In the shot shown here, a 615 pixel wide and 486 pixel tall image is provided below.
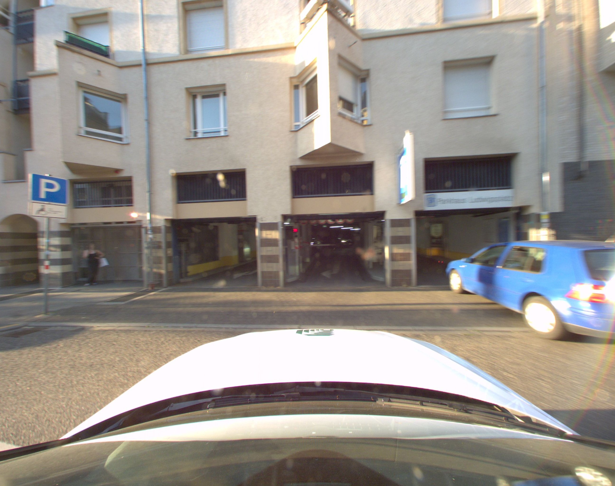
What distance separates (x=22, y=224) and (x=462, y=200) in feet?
53.2

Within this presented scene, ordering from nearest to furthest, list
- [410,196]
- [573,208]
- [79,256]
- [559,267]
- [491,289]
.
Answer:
[559,267], [491,289], [410,196], [573,208], [79,256]

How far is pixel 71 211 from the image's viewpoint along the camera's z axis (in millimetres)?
5614

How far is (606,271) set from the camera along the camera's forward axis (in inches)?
124

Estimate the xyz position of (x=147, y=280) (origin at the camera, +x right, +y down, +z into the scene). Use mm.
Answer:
(-6633, 1553, 9310)

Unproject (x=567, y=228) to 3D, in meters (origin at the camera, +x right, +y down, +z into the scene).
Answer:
(7.14, -0.37, 6.41)

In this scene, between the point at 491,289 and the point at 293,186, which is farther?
the point at 293,186

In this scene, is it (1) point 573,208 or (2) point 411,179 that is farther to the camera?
(1) point 573,208

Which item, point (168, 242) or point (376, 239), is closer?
point (168, 242)

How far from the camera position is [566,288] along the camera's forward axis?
3.17 metres

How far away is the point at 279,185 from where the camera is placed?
24.0ft

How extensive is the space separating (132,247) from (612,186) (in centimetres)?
1597

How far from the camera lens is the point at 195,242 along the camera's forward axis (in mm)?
12089

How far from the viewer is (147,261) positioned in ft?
30.7

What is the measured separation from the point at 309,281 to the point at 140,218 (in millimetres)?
6106

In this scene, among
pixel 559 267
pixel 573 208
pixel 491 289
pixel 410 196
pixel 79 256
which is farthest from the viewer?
pixel 79 256

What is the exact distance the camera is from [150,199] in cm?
757

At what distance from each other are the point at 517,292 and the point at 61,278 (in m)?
13.1

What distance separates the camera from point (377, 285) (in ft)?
23.5

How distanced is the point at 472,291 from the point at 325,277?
4.69 metres

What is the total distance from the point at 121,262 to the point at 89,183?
11.2 ft

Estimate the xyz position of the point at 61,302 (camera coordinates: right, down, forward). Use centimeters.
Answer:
(-679, 164, 623)

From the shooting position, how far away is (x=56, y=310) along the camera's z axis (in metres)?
5.67
